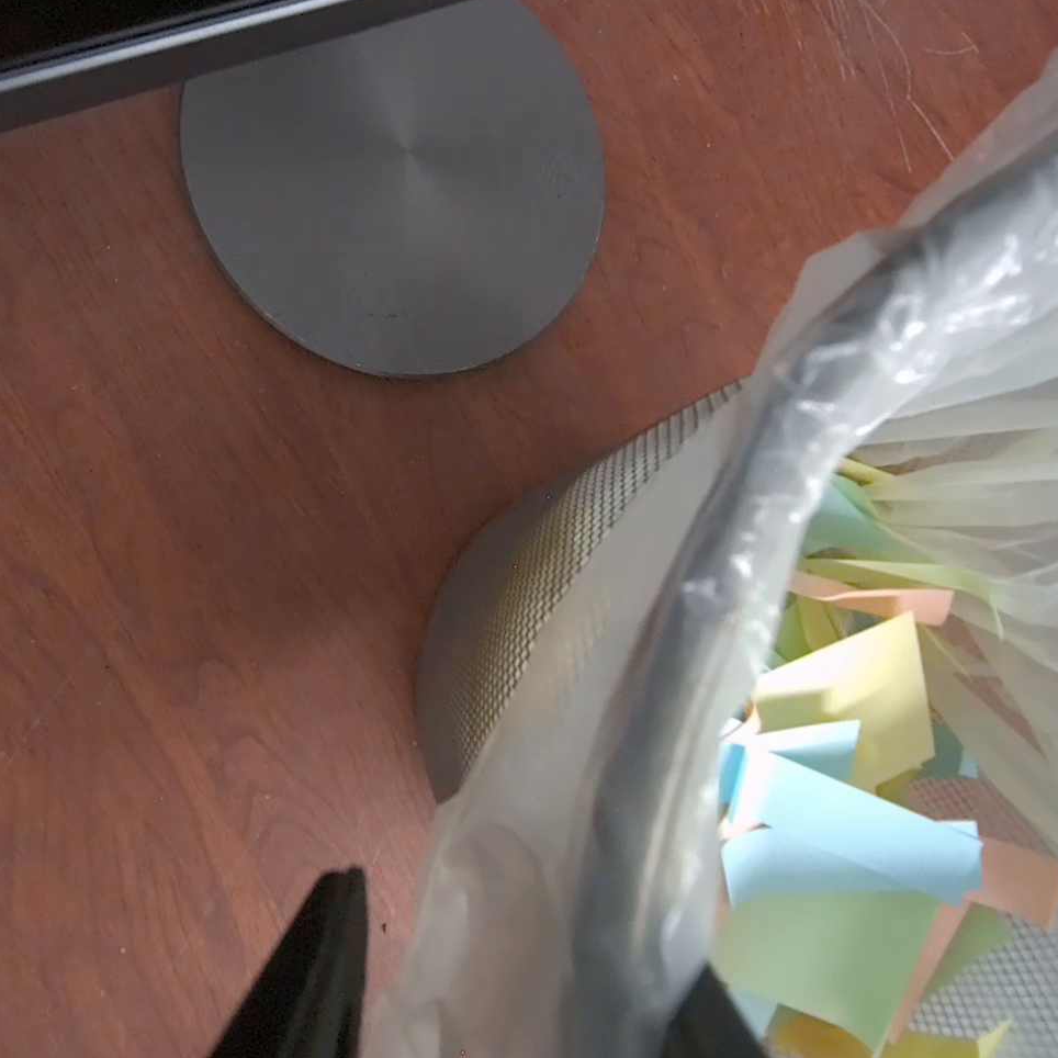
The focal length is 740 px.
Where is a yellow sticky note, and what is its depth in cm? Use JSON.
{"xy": [859, 681], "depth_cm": 20.7}
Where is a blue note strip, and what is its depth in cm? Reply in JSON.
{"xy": [911, 850], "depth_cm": 19.9}
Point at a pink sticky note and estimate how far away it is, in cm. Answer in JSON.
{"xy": [925, 603], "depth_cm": 21.8}
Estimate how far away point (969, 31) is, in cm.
44.7
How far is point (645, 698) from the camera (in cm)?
7.6
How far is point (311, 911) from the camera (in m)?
0.084
